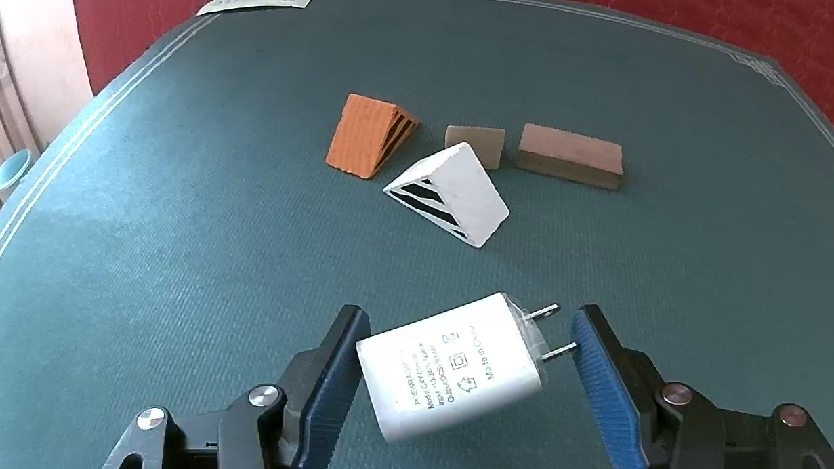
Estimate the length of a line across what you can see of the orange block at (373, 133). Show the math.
Physical size ≈ 4.1 cm
Edges: (359, 176), (385, 102)
Apparent size = √((385 − 359)² + (176 − 102)²) = 78 px
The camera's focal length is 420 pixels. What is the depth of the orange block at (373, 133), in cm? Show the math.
Depth = focal length × physical size / apparent size = 420 × 4.1 / 78 = 22.1 cm
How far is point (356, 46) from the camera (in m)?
0.328
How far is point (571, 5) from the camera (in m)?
0.463
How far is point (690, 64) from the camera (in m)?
0.389
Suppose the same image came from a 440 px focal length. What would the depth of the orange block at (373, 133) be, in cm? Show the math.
Depth = focal length × physical size / apparent size = 440 × 4.1 / 78 = 23.1 cm
